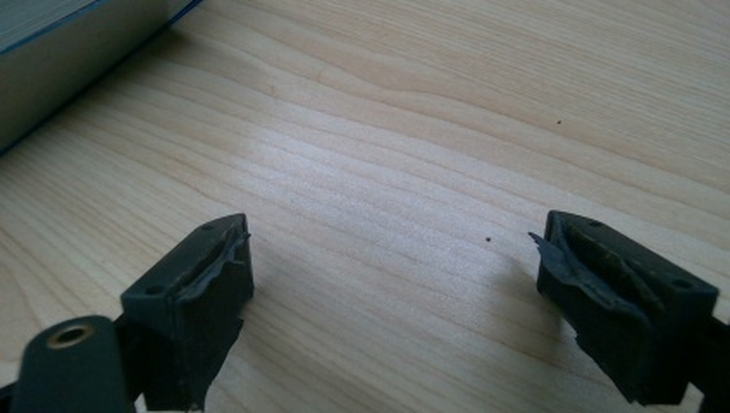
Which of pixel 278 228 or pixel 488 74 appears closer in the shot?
pixel 278 228

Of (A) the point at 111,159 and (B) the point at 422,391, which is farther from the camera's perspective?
(A) the point at 111,159

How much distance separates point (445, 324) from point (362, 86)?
0.089 meters

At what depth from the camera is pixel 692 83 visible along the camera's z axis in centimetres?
14.0

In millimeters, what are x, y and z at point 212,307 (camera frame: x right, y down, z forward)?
(-28, 18, 68)

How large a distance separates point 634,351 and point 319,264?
0.239 feet

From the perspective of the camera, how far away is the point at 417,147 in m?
0.126

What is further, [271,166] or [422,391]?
[271,166]

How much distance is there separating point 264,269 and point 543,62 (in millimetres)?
129

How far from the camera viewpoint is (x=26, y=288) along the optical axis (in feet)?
0.335

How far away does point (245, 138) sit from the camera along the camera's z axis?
0.419ft

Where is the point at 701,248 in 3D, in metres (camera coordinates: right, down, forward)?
(0.098, 0.012, 0.108)

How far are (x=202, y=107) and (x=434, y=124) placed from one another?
8.3 centimetres

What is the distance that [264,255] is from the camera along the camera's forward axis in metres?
0.107

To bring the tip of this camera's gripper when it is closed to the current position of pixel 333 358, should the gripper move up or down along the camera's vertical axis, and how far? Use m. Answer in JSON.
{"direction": "down", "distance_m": 0.032}

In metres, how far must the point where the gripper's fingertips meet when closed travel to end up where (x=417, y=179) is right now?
0.019

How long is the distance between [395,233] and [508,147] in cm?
5.1

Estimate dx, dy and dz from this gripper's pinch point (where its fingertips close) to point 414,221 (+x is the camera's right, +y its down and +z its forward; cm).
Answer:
(0.6, -0.2, 0.0)

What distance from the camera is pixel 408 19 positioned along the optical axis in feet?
0.520

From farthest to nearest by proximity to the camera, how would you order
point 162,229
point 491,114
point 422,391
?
point 491,114 > point 162,229 > point 422,391

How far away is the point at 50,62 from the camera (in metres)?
0.118

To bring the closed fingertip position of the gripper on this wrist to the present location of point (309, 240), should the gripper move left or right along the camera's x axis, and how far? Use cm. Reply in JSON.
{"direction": "left", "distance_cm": 2.5}

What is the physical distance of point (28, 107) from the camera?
0.122m

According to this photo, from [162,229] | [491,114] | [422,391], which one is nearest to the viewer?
[422,391]

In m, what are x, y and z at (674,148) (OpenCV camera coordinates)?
(0.104, -0.020, 0.125)

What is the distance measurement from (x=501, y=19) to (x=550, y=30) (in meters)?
0.020

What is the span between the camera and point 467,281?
0.339 ft
